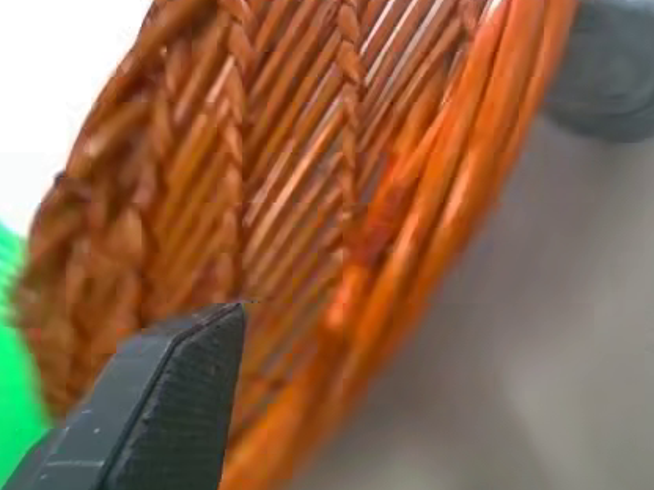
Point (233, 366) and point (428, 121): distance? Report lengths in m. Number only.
0.075
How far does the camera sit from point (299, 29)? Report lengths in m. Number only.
0.147
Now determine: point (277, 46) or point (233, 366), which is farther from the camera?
point (277, 46)
